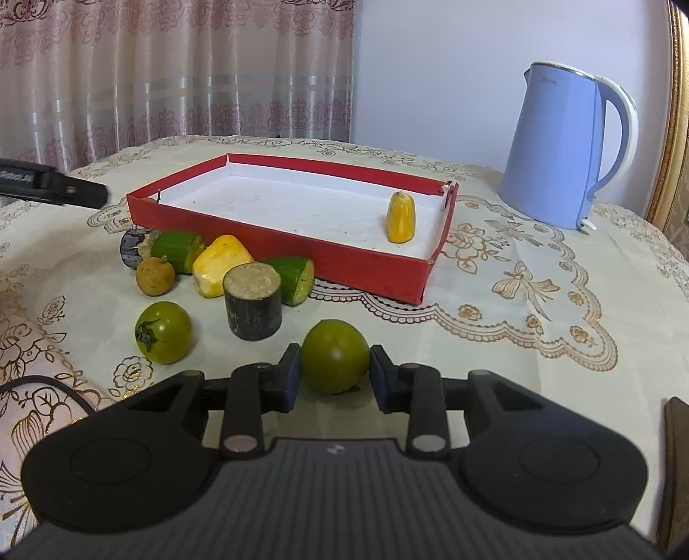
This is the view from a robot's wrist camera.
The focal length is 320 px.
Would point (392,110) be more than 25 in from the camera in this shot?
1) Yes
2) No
1
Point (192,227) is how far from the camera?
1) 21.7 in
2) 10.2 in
2
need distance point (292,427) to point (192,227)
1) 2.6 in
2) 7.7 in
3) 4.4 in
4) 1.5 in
2
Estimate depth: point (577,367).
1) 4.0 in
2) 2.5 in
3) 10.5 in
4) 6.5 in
4
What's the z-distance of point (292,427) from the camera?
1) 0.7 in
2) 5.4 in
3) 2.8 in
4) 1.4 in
2
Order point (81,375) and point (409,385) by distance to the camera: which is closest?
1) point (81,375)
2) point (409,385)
2
